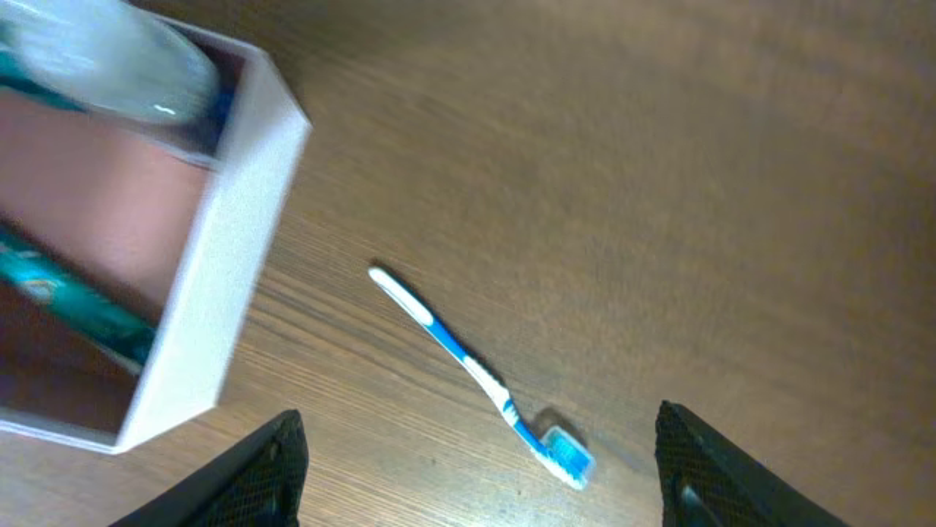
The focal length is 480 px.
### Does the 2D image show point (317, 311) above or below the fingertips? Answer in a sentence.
In the 2D image, point (317, 311) is above the fingertips.

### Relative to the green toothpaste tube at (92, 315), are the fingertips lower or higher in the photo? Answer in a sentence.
In the photo, the fingertips appear lower than the green toothpaste tube at (92, 315).

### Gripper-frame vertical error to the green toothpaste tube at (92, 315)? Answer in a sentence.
The up/down offset of the green toothpaste tube at (92, 315) from the tool axis, in the gripper's frame, is 2.8 inches down.

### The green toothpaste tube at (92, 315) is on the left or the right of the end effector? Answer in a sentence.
The answer is left.

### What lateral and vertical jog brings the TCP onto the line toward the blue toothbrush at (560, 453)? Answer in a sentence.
The offset is 2.4 inches right and 6.6 inches down.

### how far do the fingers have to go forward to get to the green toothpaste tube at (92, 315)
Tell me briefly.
About 6.5 inches, forward only.

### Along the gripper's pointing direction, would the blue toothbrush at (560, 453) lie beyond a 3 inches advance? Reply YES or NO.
YES

